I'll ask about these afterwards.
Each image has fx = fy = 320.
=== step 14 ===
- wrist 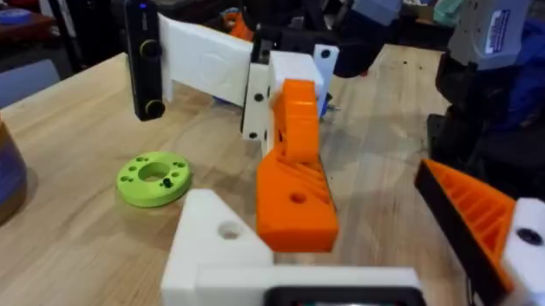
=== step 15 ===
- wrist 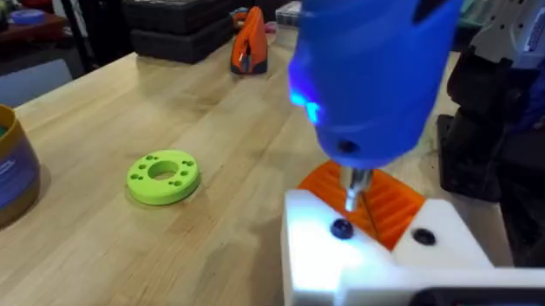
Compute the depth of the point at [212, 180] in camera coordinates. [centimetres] 41.9
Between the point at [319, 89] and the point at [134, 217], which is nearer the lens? point at [319, 89]
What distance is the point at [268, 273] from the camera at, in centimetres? 31.4
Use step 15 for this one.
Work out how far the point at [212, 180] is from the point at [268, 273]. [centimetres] 15.4
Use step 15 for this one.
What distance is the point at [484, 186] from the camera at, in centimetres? 41.0
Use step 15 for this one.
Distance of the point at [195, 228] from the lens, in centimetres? 35.5
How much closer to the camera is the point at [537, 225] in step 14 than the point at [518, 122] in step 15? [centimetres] 23.1
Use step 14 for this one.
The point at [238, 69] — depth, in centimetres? 27.6
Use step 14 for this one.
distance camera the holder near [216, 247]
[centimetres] 12.0
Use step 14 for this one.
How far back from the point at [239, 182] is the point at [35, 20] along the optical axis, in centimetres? 87.0
